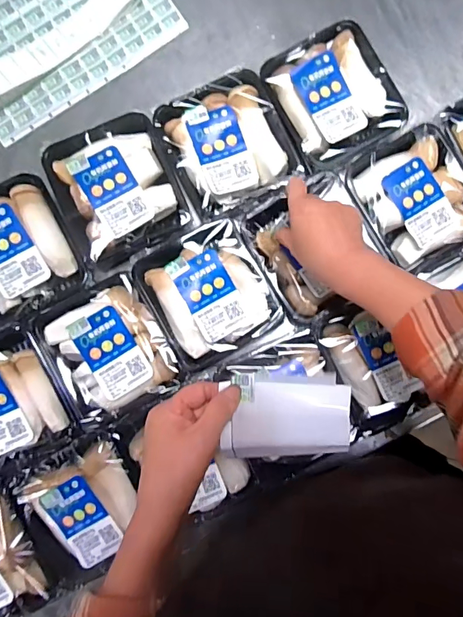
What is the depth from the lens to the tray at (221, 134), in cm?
53.8
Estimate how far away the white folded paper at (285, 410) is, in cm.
37.7
